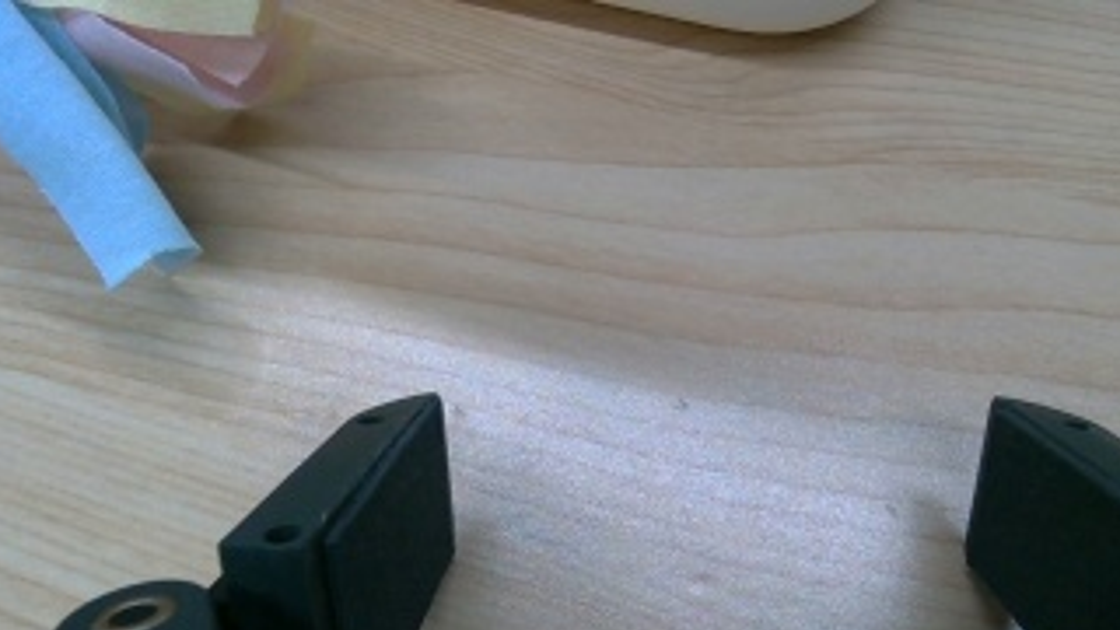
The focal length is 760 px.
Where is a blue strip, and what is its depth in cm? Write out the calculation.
Location: (68, 148)
Endpoints: (23, 166), (96, 107)
Size in pixels = √((96 - 23)² + (166 - 107)²) = 94 px
Actual size ≈ 1.3 cm
Depth = focal length × actual size / size in pixels = 760 × 1.3 / 94 = 10.5 cm
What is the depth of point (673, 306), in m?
0.122
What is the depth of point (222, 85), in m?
0.115
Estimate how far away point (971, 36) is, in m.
0.155
